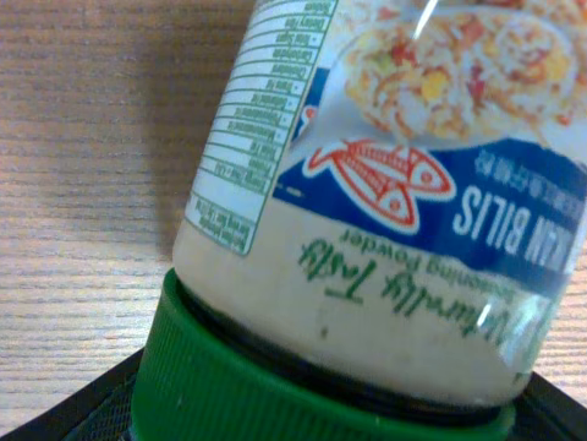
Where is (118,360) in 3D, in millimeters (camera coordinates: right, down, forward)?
(-55, 44, 128)

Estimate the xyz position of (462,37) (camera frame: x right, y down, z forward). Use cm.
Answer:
(2.6, -2.8, 6.0)

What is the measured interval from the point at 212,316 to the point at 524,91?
0.06m

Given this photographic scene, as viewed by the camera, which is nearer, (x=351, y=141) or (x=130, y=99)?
(x=351, y=141)

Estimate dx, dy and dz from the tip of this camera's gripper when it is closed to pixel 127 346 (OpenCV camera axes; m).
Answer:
(-0.056, 0.005, 0.031)

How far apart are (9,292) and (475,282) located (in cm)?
12.8

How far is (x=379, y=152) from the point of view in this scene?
0.06 m

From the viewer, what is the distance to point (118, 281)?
120 mm

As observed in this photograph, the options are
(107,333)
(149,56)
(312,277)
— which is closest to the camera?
(312,277)

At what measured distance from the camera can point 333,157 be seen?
6.0cm

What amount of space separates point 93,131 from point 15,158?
23mm

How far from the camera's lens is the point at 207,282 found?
0.217ft

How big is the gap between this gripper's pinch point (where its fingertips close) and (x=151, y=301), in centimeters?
5.5

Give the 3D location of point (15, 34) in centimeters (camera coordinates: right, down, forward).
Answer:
(-6.8, -4.6, 10.1)

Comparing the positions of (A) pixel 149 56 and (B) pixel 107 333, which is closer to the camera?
(A) pixel 149 56

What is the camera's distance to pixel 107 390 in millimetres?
69

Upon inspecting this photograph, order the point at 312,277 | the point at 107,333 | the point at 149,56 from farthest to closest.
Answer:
the point at 107,333 → the point at 149,56 → the point at 312,277

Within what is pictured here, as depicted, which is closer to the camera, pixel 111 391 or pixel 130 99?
pixel 111 391

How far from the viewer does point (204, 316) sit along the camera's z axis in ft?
0.22

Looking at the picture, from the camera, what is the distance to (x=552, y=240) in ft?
0.20

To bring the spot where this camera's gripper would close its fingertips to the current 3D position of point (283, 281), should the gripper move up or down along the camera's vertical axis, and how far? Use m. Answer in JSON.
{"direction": "up", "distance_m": 0.025}

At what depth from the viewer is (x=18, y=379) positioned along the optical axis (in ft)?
0.42

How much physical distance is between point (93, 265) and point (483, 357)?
0.11m

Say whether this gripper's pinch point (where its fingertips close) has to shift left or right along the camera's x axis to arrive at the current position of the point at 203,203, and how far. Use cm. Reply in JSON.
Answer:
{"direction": "left", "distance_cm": 2.0}

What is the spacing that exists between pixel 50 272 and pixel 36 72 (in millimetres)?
55

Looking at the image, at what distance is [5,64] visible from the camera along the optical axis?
0.10 meters

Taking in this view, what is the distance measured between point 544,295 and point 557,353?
3.48 inches
